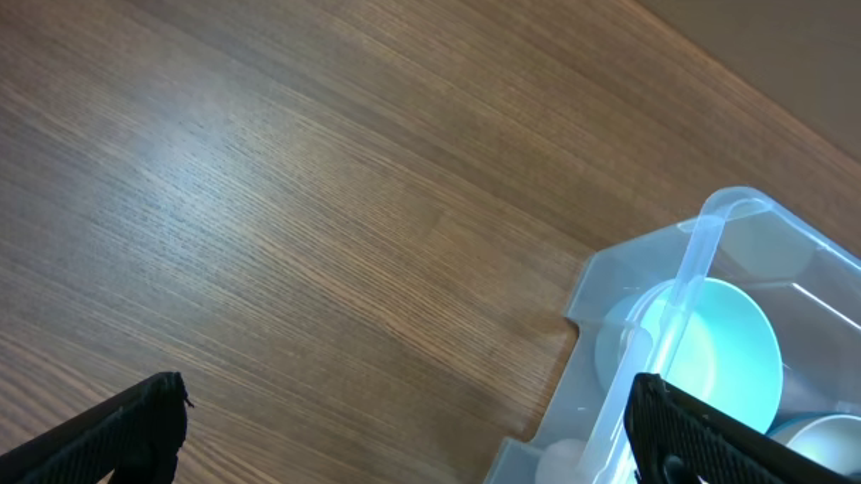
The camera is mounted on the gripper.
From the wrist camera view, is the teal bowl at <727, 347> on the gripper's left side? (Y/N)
N.
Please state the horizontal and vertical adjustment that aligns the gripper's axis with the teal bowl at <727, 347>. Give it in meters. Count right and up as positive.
0.242, -0.158
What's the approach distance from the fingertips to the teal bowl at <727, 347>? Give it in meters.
0.203
